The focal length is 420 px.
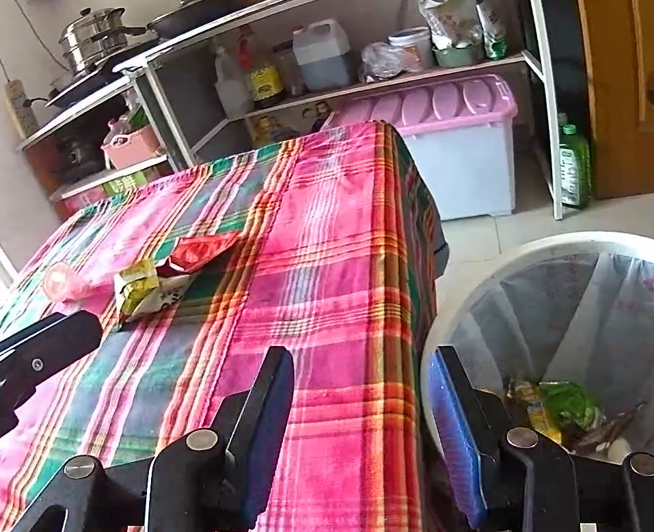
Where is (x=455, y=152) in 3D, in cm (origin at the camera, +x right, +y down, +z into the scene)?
(31.9, -28.3, 99.2)

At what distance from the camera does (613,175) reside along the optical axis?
941 millimetres

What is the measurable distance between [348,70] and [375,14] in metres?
0.23

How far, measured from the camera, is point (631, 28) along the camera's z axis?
2.254 ft

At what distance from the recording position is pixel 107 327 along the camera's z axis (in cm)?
34.8

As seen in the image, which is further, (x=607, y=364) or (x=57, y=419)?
(x=607, y=364)

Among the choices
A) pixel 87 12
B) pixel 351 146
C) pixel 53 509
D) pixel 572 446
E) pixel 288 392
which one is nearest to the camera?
pixel 53 509

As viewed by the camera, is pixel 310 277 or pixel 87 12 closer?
pixel 310 277

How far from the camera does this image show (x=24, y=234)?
129.1cm

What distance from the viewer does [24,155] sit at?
125.5 centimetres

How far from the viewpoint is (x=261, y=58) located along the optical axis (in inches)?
47.74

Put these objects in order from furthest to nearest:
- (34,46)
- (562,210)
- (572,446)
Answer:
(34,46) > (562,210) > (572,446)

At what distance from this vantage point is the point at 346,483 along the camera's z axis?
173 millimetres

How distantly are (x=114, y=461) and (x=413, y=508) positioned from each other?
0.600 feet

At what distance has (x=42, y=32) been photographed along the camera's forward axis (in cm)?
124.6

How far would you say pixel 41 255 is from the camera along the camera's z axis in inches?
22.76

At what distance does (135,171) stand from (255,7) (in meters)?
0.65

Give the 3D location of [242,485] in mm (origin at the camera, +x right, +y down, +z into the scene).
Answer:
(-17, 42, 71)

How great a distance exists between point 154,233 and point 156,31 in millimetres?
903

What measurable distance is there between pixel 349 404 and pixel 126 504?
0.500 feet

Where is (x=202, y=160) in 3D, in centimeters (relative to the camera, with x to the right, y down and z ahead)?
(-38.5, -32.0, 122.7)

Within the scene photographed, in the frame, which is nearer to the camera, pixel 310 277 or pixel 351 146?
pixel 310 277

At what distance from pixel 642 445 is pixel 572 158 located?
2.732 ft
